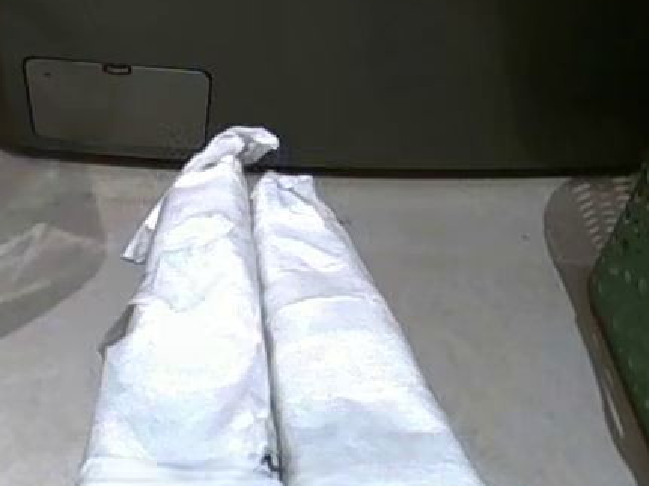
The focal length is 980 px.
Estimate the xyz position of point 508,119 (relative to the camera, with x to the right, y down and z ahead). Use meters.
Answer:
(0.159, -0.111, 0.914)

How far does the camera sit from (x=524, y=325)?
916mm

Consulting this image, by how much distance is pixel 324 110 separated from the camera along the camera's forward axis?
34.66 inches

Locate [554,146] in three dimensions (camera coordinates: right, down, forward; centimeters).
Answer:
(20.8, -9.0, 95.8)

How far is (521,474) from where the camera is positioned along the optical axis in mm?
841

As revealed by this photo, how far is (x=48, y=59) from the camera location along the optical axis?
80.8cm

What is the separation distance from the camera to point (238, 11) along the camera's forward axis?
2.532 ft

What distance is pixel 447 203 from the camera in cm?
97.6

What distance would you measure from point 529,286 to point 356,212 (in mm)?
170

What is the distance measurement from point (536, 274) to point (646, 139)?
162mm

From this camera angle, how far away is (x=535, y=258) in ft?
3.135

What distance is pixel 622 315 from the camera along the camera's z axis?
0.866 metres

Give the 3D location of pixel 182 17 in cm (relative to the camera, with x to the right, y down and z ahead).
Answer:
(-11.4, -18.1, 77.4)

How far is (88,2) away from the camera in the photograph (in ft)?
2.480
